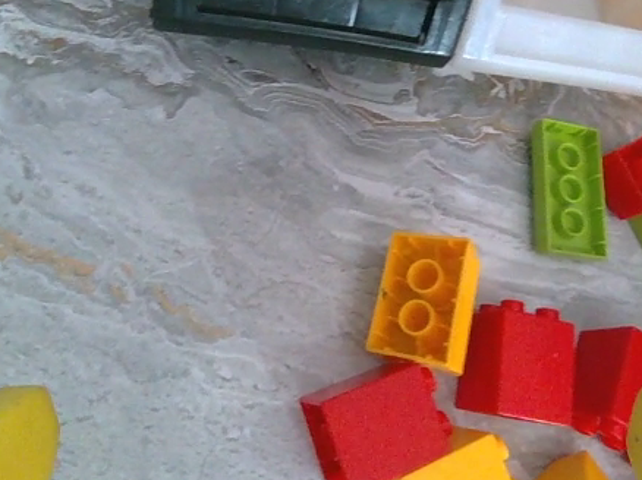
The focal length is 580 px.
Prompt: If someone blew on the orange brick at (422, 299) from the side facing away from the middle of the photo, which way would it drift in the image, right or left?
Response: Left

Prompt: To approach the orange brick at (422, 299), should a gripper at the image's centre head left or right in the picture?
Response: Right

